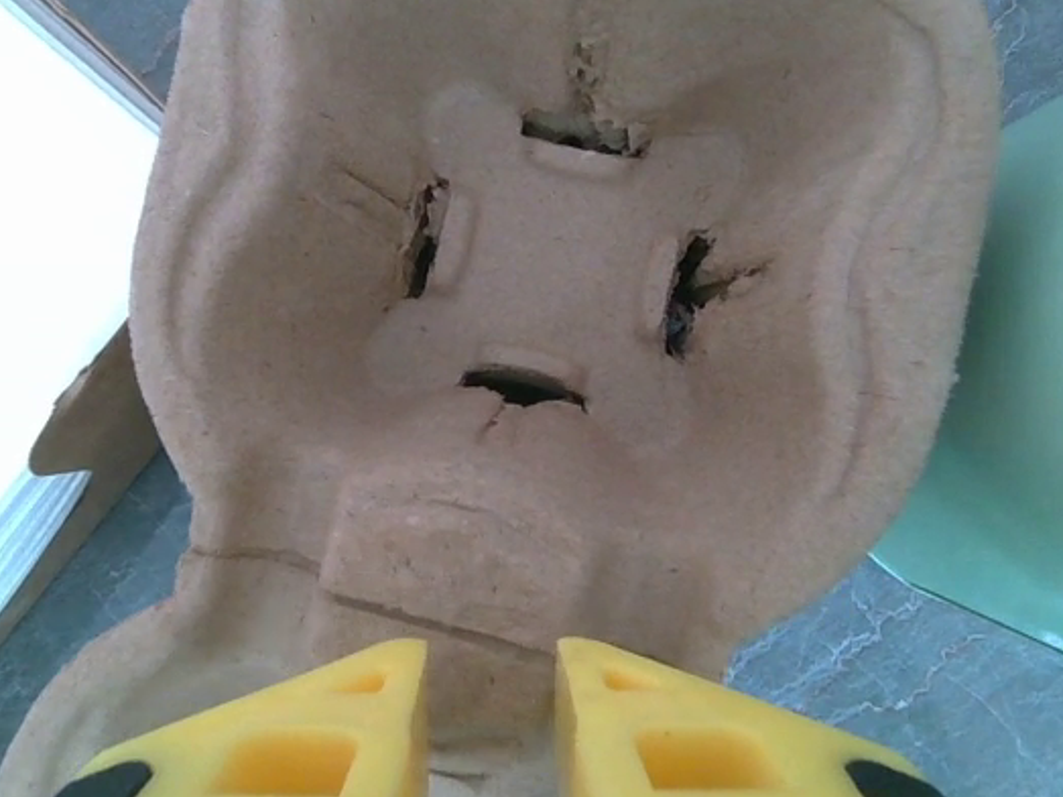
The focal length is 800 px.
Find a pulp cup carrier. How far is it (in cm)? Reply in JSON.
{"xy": [545, 240], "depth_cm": 13.6}
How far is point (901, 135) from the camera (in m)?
0.100
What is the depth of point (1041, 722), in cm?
17.8
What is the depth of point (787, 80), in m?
0.111
